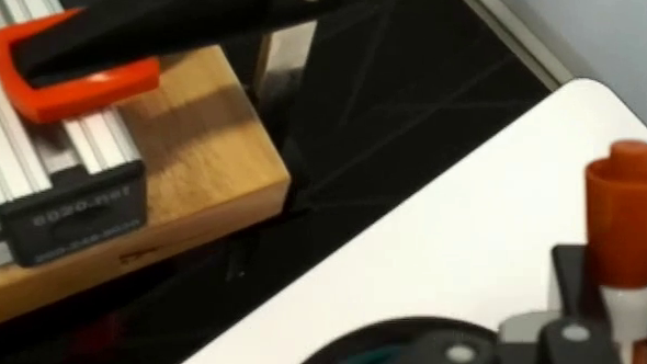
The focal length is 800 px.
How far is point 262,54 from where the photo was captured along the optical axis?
285 mm

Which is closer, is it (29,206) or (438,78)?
(29,206)

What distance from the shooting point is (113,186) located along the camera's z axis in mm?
236

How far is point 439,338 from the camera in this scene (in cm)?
12.0

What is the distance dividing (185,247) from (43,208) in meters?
0.07

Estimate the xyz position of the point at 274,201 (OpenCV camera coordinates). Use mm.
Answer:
(-17, 7, 297)

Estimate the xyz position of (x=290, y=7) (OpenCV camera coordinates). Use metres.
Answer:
(-0.009, -0.053, 0.253)

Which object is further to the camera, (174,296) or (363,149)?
(363,149)

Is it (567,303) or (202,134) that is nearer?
(567,303)

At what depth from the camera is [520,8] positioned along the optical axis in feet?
4.61

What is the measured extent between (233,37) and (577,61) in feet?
3.98

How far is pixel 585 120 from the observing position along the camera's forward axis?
39.9 centimetres

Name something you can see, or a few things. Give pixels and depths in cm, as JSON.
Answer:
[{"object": "orange-and-black clamp", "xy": [86, 64], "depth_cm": 23.5}, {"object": "orange cap", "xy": [631, 216], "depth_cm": 15.5}]

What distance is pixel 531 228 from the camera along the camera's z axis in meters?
0.36

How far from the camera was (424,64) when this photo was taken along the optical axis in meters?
1.41

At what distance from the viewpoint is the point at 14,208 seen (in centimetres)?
22.5

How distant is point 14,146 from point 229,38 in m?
0.07

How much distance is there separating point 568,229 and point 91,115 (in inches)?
8.74
